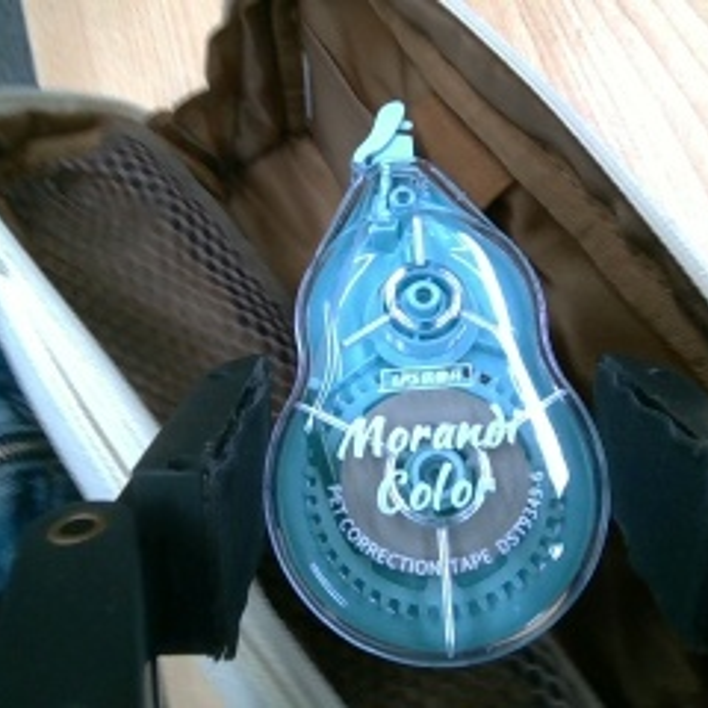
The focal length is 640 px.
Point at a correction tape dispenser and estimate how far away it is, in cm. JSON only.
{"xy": [435, 479], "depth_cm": 8.9}
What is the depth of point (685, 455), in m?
0.075
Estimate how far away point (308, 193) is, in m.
0.213
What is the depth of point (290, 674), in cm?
8.1
